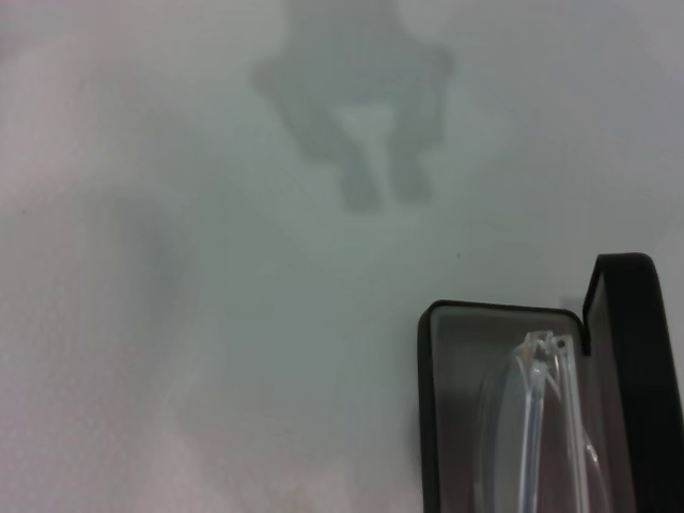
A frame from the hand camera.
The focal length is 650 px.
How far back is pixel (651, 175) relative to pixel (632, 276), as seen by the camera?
I'd say 11.3 cm.
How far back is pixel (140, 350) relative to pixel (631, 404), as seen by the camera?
I'd say 5.2 cm.
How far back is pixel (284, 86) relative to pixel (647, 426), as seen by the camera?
I'd say 11.1 cm.
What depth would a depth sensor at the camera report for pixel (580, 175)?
Somewhere near 30.5 cm.
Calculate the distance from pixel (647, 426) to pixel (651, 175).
Just about 16.7 cm.
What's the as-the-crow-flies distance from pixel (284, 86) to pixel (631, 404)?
It's about 19.5 cm.
